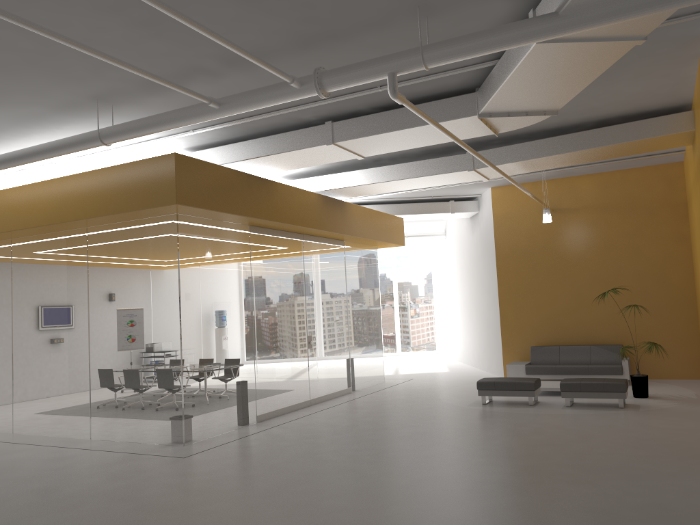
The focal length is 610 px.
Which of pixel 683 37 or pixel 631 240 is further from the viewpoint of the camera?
pixel 631 240

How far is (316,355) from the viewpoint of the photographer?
11842 millimetres

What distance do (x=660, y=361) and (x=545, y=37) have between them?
32.2 ft

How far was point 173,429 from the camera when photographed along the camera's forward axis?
8.54 m

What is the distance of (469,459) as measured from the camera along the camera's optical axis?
22.8 ft

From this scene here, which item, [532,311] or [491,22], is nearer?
[491,22]

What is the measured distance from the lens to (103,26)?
5.59 meters

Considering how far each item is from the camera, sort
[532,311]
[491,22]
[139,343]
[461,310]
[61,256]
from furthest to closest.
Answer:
[461,310] → [532,311] → [61,256] → [139,343] → [491,22]

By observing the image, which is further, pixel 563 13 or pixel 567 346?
pixel 567 346

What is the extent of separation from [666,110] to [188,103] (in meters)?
6.91

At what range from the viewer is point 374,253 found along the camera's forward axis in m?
14.6

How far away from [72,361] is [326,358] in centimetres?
472

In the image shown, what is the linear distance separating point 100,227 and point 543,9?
7.12 metres

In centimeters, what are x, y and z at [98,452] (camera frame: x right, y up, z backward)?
(-348, -262, -837)

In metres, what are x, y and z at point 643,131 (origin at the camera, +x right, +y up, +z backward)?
(4.36, 1.94, -9.00)

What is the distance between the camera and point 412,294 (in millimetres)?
22273

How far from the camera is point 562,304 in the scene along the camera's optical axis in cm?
1357

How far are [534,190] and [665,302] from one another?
12.0 ft

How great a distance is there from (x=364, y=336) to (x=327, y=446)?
19.3ft

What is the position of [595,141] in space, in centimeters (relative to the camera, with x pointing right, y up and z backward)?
(376, 186, -930)

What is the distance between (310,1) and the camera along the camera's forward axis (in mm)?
5333

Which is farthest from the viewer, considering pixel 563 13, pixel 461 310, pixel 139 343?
pixel 461 310

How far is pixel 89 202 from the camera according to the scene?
877 cm
